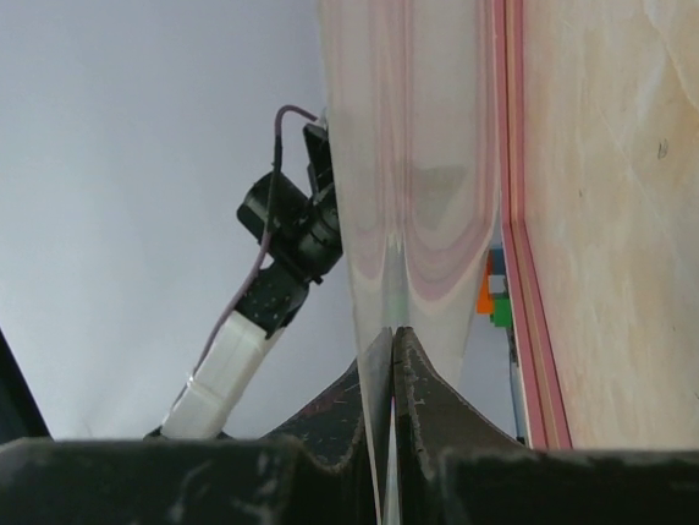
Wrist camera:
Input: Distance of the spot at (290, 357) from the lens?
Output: Roughly 94 cm from the viewpoint.
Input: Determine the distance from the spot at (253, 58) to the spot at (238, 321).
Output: roughly 37 cm
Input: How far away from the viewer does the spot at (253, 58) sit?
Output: Close to 73 cm.
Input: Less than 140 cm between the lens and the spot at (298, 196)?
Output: yes
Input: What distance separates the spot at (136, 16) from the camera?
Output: The depth is 74 cm.
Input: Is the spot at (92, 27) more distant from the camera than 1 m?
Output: no
